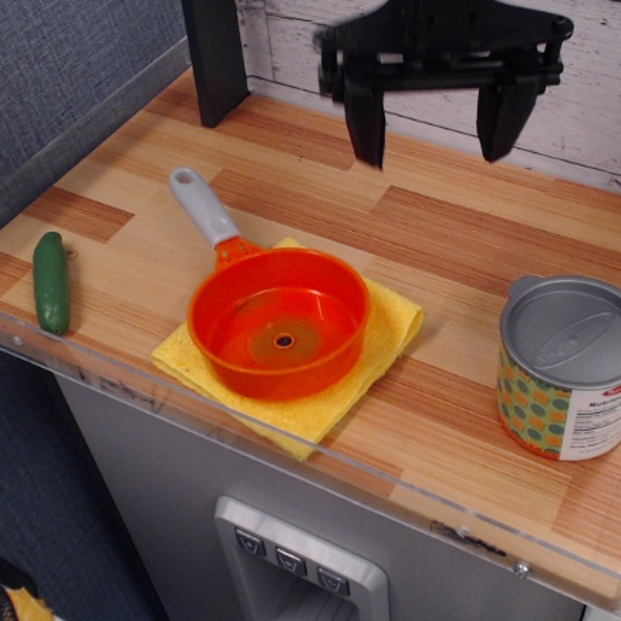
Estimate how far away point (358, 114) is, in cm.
35.5
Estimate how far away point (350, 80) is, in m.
0.347
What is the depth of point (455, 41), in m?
0.333
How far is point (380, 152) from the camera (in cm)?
37.9
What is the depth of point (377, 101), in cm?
35.0
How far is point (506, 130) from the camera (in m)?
0.376
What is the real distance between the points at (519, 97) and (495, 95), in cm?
2.8
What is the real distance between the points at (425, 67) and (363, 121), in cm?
3.4
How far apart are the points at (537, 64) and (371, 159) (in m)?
0.082
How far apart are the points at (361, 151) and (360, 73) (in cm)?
4.0
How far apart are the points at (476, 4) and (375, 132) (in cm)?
7.2
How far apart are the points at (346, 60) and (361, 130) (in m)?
0.030
